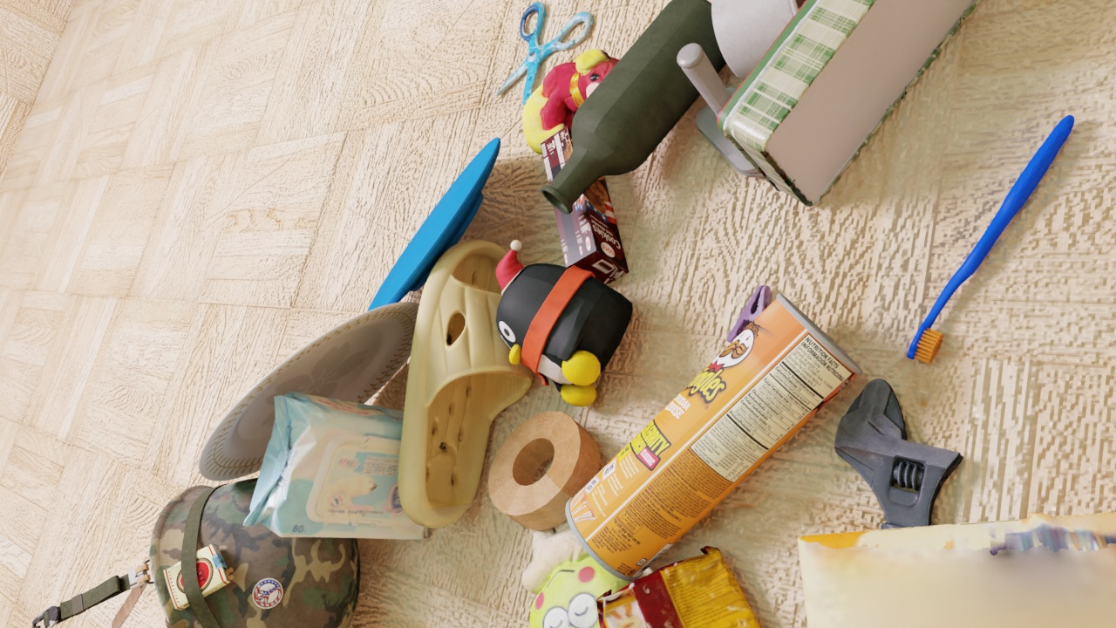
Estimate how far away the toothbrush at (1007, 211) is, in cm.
51.2
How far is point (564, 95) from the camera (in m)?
0.74
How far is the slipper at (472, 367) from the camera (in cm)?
69.5
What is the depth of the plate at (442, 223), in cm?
78.9
